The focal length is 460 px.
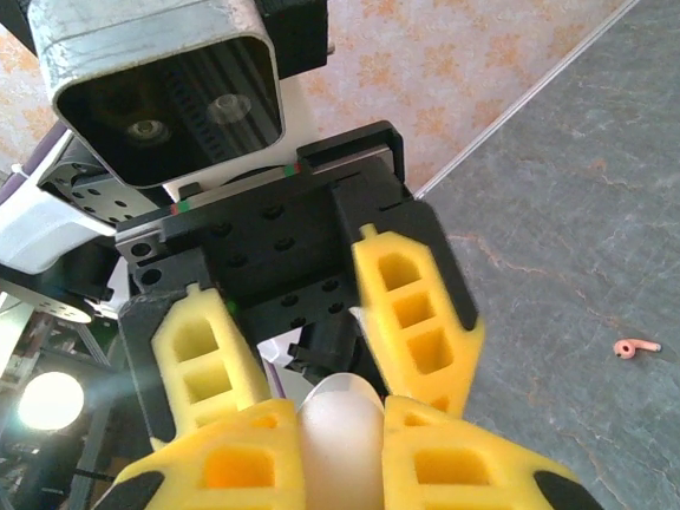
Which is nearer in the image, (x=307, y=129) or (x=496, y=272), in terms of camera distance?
(x=307, y=129)

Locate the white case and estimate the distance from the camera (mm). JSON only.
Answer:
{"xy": [341, 478], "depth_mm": 78}

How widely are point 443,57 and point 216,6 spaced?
642 millimetres

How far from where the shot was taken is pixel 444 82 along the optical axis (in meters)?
0.677

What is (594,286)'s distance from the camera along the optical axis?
0.428 meters

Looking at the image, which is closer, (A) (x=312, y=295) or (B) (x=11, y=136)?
(A) (x=312, y=295)

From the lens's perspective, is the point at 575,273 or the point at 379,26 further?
the point at 379,26

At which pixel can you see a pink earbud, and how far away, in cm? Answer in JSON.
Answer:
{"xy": [623, 348], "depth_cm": 37.5}

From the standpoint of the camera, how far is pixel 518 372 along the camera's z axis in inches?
17.67

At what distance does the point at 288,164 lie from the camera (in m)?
0.153

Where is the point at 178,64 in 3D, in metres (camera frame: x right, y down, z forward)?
(-0.029, -0.034, 0.083)

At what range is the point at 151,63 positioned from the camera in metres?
0.080

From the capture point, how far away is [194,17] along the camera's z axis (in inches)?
3.20

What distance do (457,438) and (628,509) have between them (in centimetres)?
35.9

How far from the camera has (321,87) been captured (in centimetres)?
66.0

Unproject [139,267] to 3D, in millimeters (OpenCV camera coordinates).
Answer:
(-58, 4, 133)

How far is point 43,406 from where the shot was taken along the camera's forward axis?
1.060 meters

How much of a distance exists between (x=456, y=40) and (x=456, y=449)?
2.212 ft

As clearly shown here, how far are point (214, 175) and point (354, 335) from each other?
15.63 inches
